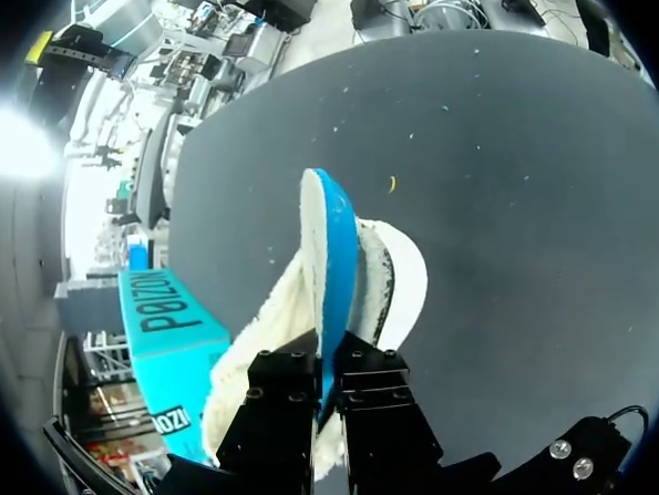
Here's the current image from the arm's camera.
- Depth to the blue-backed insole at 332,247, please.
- ~9.0 centimeters
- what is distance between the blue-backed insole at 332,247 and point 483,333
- ~11.5 centimeters
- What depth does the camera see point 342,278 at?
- ~9.1 centimeters
